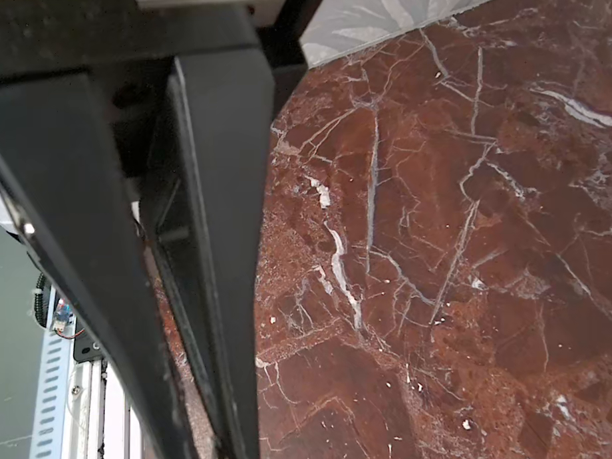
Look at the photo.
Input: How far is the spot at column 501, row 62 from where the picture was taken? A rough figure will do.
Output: 61 centimeters
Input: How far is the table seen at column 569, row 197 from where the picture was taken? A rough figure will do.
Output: 49 centimeters
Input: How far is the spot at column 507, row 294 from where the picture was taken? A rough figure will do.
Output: 45 centimeters
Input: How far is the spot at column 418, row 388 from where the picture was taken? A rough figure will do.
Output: 41 centimeters
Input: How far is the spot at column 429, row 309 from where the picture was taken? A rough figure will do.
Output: 45 centimeters
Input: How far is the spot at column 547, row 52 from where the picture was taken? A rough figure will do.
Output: 60 centimeters
